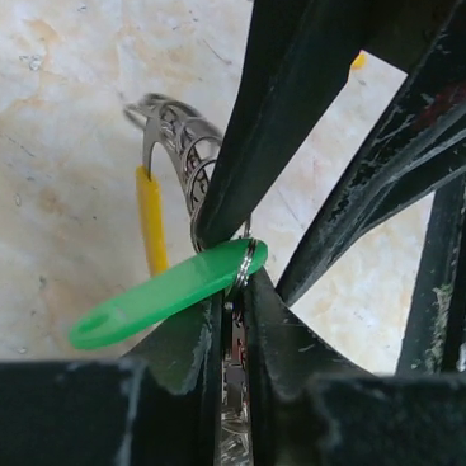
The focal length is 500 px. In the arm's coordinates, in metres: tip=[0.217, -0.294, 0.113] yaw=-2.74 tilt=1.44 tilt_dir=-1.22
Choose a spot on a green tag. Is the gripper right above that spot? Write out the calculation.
Green tag: pixel (208, 272)
Where the gripper would land: (236, 276)
Offset right in the picture: about -0.016 m
Offset up in the picture: about -0.013 m
Picture right, in the arm's axes = (cos(yaw), sin(yaw)) = (cos(-2.74), sin(-2.74)) = (-0.920, -0.391)
Picture up, in the arm's axes = (-sin(yaw), cos(yaw)) = (0.391, -0.920)
Move = offset right * picture right + offset up * picture up = -0.016 * (-0.920, -0.391) + (-0.013) * (0.391, -0.920) = (0.010, 0.018) m
Goal = tip + move = (0.217, -0.294) + (0.010, 0.018) = (0.227, -0.276) m
Length of the move = sqrt(0.010^2 + 0.018^2) = 0.021 m
Lined up (within 0.02 m)? 0.021 >= 0.02, so no
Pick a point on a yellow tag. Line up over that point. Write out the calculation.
Yellow tag: pixel (149, 202)
Where the gripper would land: (236, 276)
Offset right in the picture: about -0.022 m
Offset up in the picture: about 0.047 m
Picture right, in the arm's axes = (cos(yaw), sin(yaw)) = (cos(-2.74), sin(-2.74)) = (-0.920, -0.391)
Picture up, in the arm's axes = (-sin(yaw), cos(yaw)) = (0.391, -0.920)
Move = offset right * picture right + offset up * picture up = -0.022 * (-0.920, -0.391) + 0.047 * (0.391, -0.920) = (0.039, -0.035) m
Goal = tip + move = (0.217, -0.294) + (0.039, -0.035) = (0.256, -0.329) m
Length of the move = sqrt(0.039^2 + (-0.035)^2) = 0.052 m
Lined up before moving (within 0.02 m)? 0.052 >= 0.02, so no
